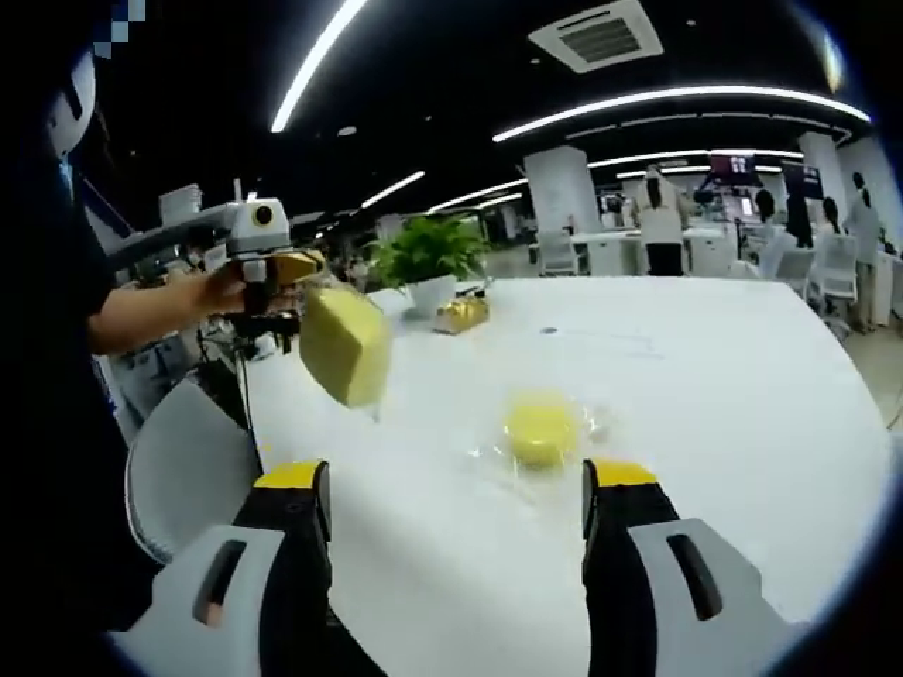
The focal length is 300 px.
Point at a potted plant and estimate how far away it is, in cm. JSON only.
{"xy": [433, 253], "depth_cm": 87.7}
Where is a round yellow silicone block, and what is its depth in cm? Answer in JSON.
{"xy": [541, 423], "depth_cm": 28.6}
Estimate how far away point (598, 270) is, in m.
2.863
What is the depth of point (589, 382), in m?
0.400
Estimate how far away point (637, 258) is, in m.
2.779
